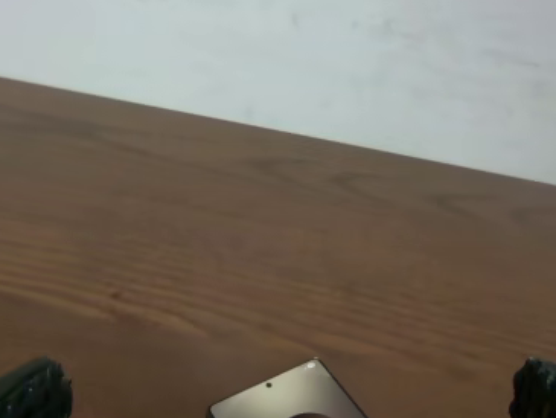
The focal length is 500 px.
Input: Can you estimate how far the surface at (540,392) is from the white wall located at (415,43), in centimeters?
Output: 52.2cm
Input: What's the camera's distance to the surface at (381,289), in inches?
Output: 15.2in
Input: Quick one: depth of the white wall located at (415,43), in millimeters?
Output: 552mm
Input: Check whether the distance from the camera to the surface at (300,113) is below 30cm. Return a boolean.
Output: false
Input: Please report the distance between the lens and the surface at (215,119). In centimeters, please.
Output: 61.3cm
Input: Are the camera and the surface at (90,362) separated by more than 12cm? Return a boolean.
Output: true
